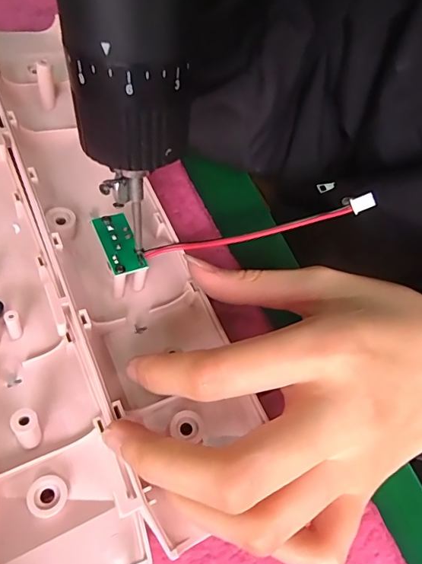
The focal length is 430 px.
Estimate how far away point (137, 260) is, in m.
0.188
